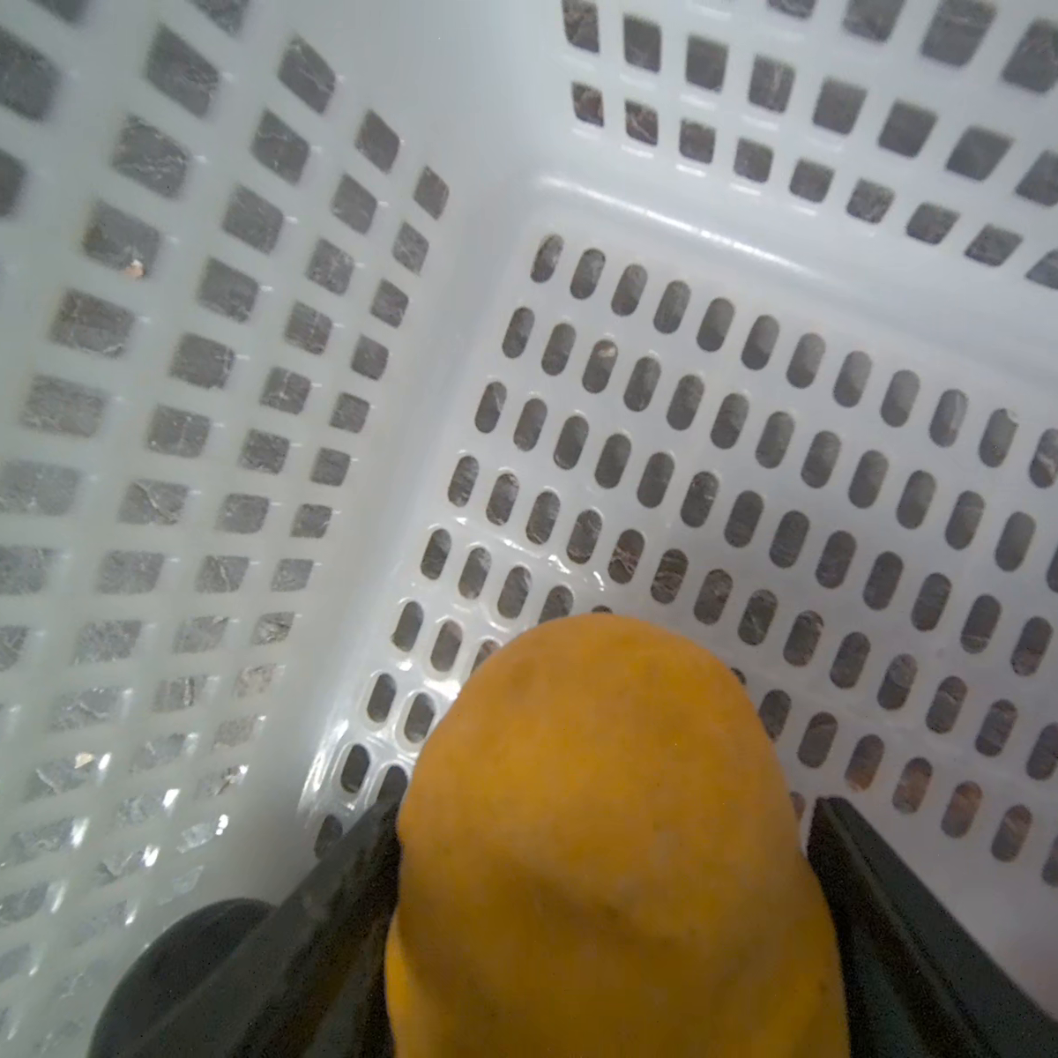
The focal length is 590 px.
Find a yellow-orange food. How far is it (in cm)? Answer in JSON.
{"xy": [616, 920], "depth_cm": 6.4}
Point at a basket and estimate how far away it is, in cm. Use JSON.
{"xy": [921, 346], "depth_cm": 11.5}
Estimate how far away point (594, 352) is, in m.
0.126
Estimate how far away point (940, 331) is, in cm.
11.3
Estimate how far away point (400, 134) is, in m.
0.101
